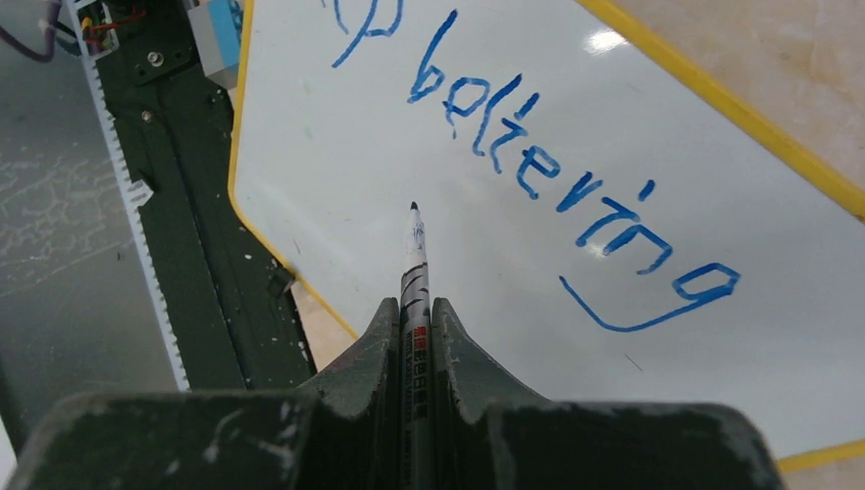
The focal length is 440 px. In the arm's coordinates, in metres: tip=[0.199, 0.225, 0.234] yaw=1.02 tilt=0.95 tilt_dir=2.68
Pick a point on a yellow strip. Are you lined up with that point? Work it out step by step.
Yellow strip: pixel (341, 321)
Spot straight below the gripper: (460, 293)
Gap right in the image ≈ -0.090 m
Gap up in the image ≈ -0.021 m
Image right, in the arm's axes = (cos(yaw), sin(yaw)) = (cos(1.02), sin(1.02)) = (0.523, 0.852)
Image up, in the arm's axes = (-sin(yaw), cos(yaw)) = (-0.852, 0.523)
Move = gap right · image right + gap up · image up = -0.090 · (0.523, 0.852) + (-0.021) · (-0.852, 0.523) = (-0.029, -0.088) m
New position = tip + move = (0.199, 0.225) + (-0.029, -0.088) = (0.170, 0.137) m
Distance to move = √((-0.029)² + (-0.088)²) = 0.093 m
Lined up (within 0.02 m)? 0.093 ≥ 0.02, so no
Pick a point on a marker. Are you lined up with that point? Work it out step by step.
Marker: pixel (409, 354)
Spot straight below the gripper: (460, 293)
Gap right in the image ≈ 0.006 m (as if seen from straight overhead; perspective puts the point's pixel left of the landing spot)
Gap up in the image ≈ -0.007 m
Image right, in the arm's axes = (cos(yaw), sin(yaw)) = (cos(1.02), sin(1.02)) = (0.523, 0.852)
Image up, in the arm's axes = (-sin(yaw), cos(yaw)) = (-0.852, 0.523)
Move = gap right · image right + gap up · image up = 0.006 · (0.523, 0.852) + (-0.007) · (-0.852, 0.523) = (0.009, 0.001) m
New position = tip + move = (0.199, 0.225) + (0.009, 0.001) = (0.208, 0.226) m
Distance to move = √(0.009² + 0.001²) = 0.009 m
Lined up (within 0.02 m)? 0.009 < 0.02, so yes
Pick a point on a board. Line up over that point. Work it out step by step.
Board: pixel (647, 260)
Spot straight below the gripper: (460, 293)
Gap right in the image ≈ 0.092 m
Gap up in the image ≈ 0.018 m
Image right, in the arm's axes = (cos(yaw), sin(yaw)) = (cos(1.02), sin(1.02)) = (0.523, 0.852)
Image up, in the arm's axes = (-sin(yaw), cos(yaw)) = (-0.852, 0.523)
Move = gap right · image right + gap up · image up = 0.092 · (0.523, 0.852) + 0.018 · (-0.852, 0.523) = (0.033, 0.088) m
New position = tip + move = (0.199, 0.225) + (0.033, 0.088) = (0.232, 0.313) m
Distance to move = √(0.033² + 0.088²) = 0.094 m
Lined up before the move (within 0.02 m)? 0.094 ≥ 0.02, so no
